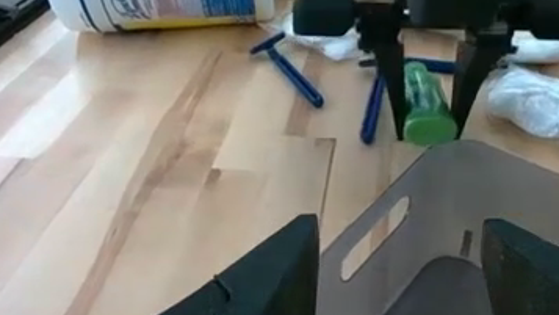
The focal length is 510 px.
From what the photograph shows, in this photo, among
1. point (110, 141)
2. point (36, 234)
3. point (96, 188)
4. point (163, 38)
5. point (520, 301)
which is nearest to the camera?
point (520, 301)

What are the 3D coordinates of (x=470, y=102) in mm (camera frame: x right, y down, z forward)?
(132, -38, 334)

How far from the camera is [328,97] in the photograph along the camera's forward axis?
17.29 inches

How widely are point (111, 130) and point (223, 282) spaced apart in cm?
37.3

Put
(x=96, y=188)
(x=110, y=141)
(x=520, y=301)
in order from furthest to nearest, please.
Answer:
(x=110, y=141) → (x=96, y=188) → (x=520, y=301)

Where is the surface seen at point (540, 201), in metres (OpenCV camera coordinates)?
(0.132, 0.022, 0.241)

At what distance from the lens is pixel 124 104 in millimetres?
457

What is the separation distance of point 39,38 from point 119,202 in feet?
0.958

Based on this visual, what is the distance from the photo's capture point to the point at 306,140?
397mm

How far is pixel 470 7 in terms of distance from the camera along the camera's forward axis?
257 millimetres

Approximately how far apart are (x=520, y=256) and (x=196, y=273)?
25.1cm

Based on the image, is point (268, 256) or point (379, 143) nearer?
point (268, 256)

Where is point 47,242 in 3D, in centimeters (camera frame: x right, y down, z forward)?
(-14.2, 5.3, 34.1)

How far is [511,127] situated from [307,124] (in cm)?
16.5

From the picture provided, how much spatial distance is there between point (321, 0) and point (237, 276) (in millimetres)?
268

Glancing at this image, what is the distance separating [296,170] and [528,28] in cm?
18.5

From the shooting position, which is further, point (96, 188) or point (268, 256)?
point (96, 188)

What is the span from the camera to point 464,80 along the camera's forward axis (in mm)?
327

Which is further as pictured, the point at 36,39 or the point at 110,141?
the point at 36,39

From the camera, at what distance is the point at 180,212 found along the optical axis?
351 mm

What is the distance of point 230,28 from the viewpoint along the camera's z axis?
0.551m

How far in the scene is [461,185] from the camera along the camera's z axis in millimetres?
264

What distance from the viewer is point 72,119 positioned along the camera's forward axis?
0.444 m
